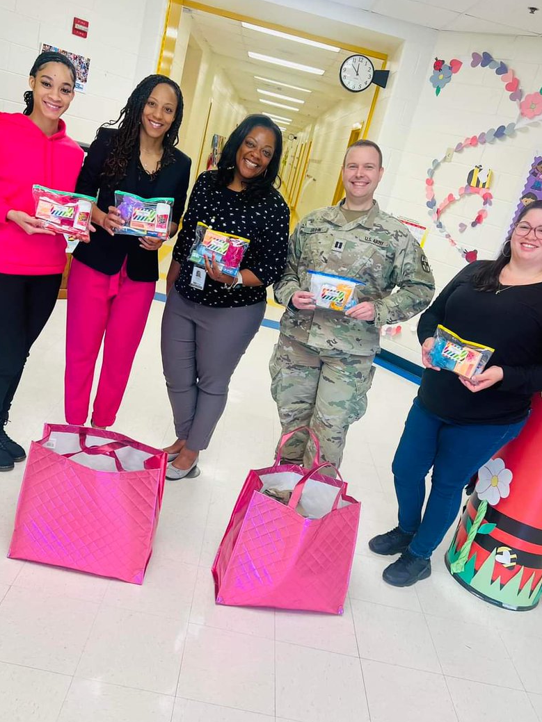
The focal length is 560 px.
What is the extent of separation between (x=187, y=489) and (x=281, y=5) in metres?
4.53

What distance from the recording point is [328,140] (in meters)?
10.3

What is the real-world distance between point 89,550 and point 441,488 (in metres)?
1.23

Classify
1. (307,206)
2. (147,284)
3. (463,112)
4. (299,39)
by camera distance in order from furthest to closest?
(307,206) → (299,39) → (463,112) → (147,284)

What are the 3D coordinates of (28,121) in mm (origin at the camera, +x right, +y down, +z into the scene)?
(-837, -828, 1923)

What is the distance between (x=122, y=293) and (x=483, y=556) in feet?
5.73

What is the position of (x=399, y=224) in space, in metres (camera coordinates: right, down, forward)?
(0.48, -0.51, 2.10)

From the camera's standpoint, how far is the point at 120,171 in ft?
6.63

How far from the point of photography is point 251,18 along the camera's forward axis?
545 cm

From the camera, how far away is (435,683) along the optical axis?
1774 mm

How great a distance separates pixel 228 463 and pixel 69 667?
1.36 m

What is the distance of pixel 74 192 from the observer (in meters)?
2.09

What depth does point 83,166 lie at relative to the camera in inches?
81.1

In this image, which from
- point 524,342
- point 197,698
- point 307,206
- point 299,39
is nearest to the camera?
point 197,698

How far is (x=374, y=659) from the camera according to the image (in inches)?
71.1

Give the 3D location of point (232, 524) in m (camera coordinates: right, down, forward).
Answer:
(-0.13, 0.56, 1.94)

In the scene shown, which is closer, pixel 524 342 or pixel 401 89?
pixel 524 342

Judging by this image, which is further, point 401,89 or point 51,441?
point 401,89

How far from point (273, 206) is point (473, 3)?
3.30m

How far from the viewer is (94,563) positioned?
70.4 inches

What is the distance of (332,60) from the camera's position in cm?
683

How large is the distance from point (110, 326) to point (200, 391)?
0.45m
